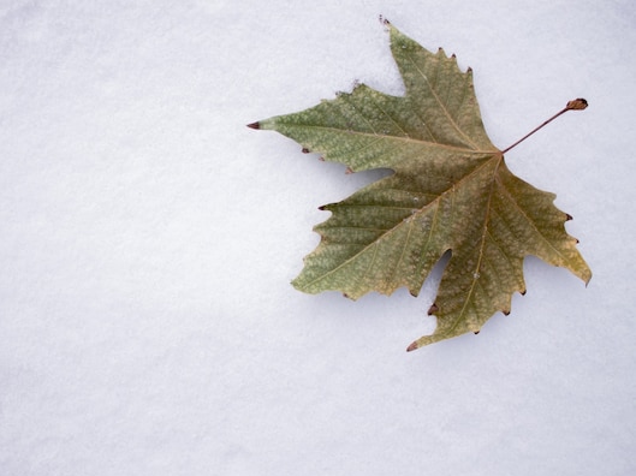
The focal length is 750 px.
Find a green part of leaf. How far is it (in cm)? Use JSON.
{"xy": [426, 197], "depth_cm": 39.0}
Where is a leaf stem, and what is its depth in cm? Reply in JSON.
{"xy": [568, 107], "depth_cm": 38.1}
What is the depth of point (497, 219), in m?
0.393
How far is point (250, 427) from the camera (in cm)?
43.0
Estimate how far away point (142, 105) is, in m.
0.422
